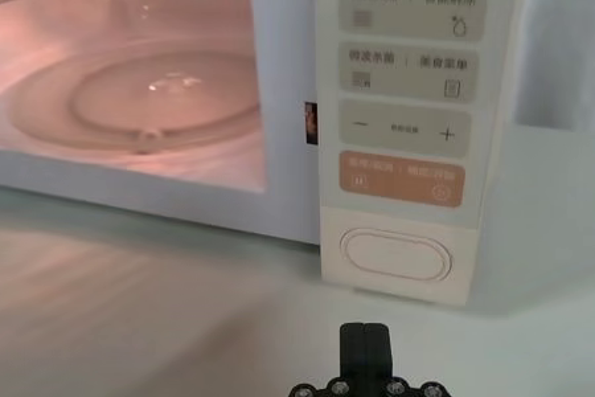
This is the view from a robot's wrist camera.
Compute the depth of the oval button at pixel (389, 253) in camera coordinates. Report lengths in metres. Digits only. 0.271
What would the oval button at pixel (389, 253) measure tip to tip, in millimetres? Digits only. 58
